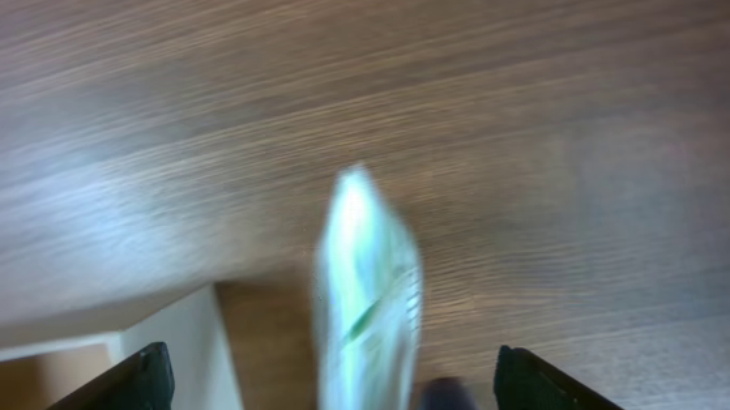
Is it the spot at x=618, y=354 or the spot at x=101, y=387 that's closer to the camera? The spot at x=101, y=387, it seems.
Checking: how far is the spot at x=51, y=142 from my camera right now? The spot at x=51, y=142 sits about 0.27 m away.
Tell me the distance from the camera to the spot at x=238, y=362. 0.28 m or so.
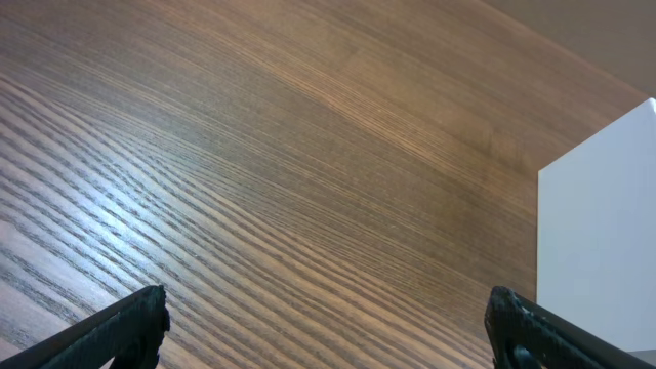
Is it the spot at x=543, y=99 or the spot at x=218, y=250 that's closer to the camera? The spot at x=218, y=250, it seems.
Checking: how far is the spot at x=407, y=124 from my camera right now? The spot at x=407, y=124 sits about 0.31 m away.
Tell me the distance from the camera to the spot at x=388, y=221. 0.24 m or so.
